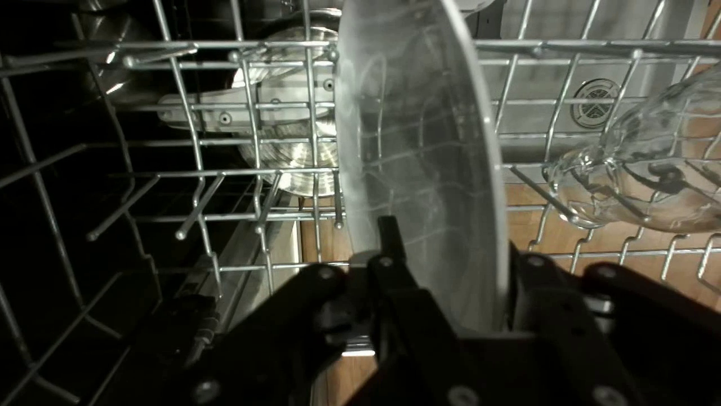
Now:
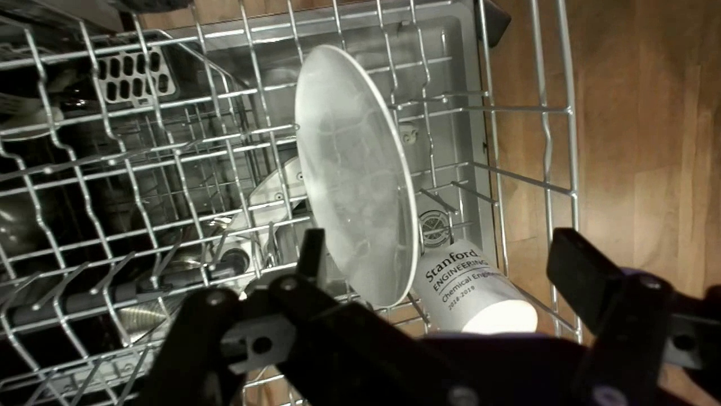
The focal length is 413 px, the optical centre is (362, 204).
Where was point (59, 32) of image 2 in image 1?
out of view
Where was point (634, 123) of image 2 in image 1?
out of view
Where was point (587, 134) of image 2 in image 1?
out of view
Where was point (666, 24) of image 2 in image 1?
out of view
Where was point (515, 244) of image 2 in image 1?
hidden
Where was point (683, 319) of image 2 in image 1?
on the gripper
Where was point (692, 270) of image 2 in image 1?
out of view
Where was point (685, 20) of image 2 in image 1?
out of view
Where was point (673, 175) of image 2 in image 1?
out of view
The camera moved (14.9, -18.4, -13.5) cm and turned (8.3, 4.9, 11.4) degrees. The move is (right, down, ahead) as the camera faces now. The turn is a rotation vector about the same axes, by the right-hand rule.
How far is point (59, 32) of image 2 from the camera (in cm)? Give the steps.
Same point in image 1: out of view, so can't triangulate
Depth ~ 58.8 cm
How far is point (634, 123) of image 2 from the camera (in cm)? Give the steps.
Same point in image 1: out of view, so can't triangulate
Depth ~ 111.0 cm
